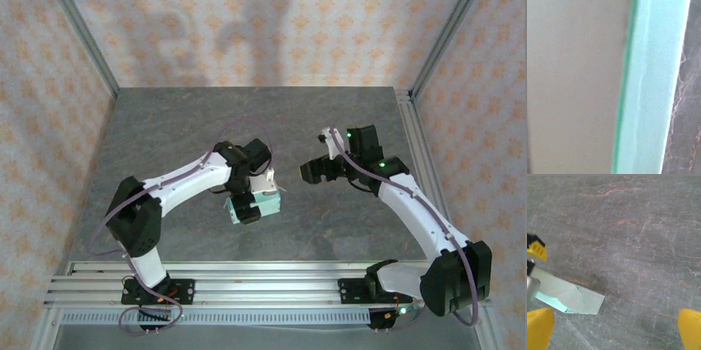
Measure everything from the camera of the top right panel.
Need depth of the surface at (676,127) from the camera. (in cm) 17.7
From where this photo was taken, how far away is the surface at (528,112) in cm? 16.9
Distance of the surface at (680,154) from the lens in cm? 18.5
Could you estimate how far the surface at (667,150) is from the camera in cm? 18.3
